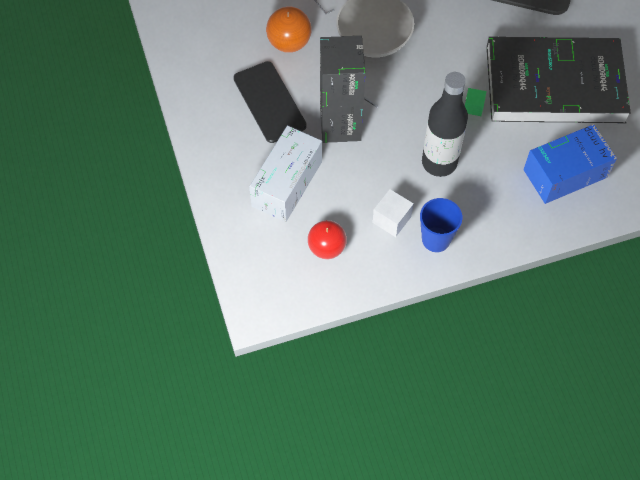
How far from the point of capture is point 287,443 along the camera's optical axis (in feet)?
7.595

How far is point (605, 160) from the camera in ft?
5.555

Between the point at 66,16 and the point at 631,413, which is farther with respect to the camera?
the point at 66,16

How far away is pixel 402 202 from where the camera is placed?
1.680 m

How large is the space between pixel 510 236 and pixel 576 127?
0.243 metres

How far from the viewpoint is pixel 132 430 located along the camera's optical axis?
232.8cm

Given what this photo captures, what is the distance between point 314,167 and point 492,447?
897 mm

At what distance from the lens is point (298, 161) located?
168.8 centimetres

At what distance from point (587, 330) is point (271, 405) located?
2.430 feet

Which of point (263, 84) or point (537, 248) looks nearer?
point (537, 248)

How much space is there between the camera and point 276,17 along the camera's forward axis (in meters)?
1.815

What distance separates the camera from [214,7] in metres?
1.911

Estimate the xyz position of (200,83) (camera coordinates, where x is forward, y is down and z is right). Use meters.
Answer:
(1.837, -0.270, -0.206)

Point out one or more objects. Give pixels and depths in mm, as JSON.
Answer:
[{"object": "book", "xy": [557, 80], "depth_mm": 1803}, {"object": "cup", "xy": [439, 222], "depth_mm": 1694}]

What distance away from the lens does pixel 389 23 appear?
6.187 ft

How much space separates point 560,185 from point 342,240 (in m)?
0.360

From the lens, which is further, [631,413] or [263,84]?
[631,413]

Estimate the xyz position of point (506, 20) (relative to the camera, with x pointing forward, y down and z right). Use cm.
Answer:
(189.7, -39.1, 33.3)
